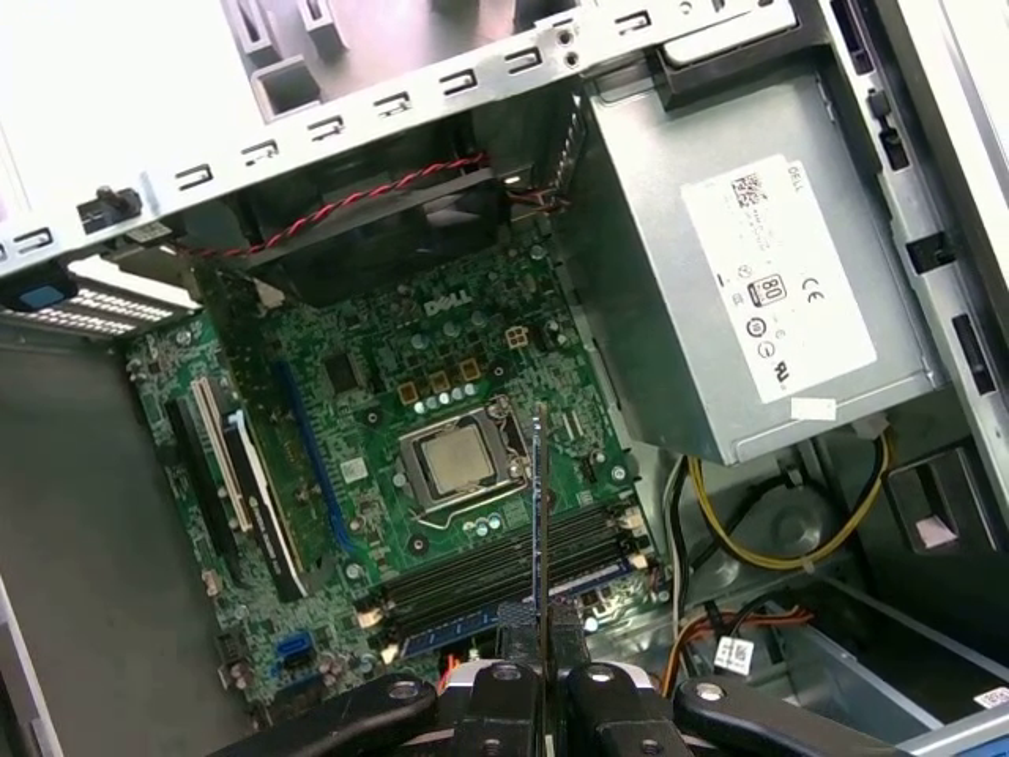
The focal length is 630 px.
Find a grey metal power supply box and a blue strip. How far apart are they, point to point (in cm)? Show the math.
Grey metal power supply box: pixel (751, 308), depth: about 21.0 cm
Blue strip: pixel (281, 366), depth: about 34.1 cm
Offset across the image: about 20.5 cm
Depth offset = 34.1 - 21.0 = 13.1 cm
Straight-line distance = sqrt(offset across the image^2 + depth offset^2) = sqrt(20.5^2 + 13.1^2) = 24.3 cm
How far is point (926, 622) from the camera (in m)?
0.289
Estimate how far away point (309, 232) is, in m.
0.209
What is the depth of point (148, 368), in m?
0.348
